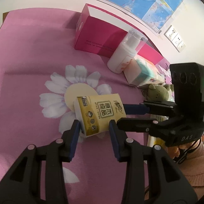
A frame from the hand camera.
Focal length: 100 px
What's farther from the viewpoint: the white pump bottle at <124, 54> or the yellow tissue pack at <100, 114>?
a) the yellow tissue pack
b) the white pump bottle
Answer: b)
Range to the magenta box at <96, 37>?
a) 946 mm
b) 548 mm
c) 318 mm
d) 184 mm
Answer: d)
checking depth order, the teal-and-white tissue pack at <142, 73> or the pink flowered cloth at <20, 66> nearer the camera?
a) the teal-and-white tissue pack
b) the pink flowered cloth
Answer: b)
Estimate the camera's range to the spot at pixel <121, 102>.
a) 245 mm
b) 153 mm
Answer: b)
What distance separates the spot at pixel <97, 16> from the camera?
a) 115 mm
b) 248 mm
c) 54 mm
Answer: b)
